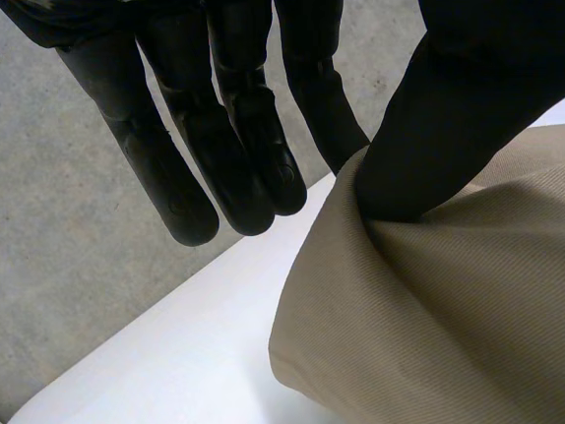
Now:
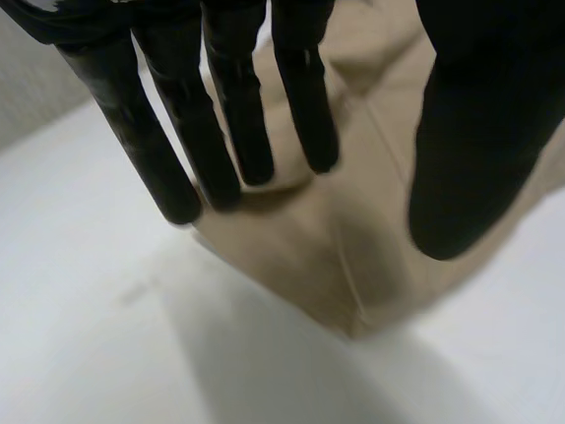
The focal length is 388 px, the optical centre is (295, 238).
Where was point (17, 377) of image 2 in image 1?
out of view
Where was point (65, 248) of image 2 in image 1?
out of view
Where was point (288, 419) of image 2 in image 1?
out of view
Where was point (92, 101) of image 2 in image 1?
[178, 287]
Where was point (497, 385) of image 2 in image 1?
out of view
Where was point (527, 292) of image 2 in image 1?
out of view
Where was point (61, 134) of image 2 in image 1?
[141, 341]
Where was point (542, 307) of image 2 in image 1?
out of view
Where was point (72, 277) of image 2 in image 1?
out of view
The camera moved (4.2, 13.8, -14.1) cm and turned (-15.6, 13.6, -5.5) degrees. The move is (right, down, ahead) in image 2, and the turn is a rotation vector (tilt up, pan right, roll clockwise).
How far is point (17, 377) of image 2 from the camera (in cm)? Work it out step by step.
In image 1: out of view, so can't triangulate
Depth by eye: about 23.8 cm
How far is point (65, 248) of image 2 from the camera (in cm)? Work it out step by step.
In image 1: out of view, so can't triangulate
Depth by eye: about 32.9 cm
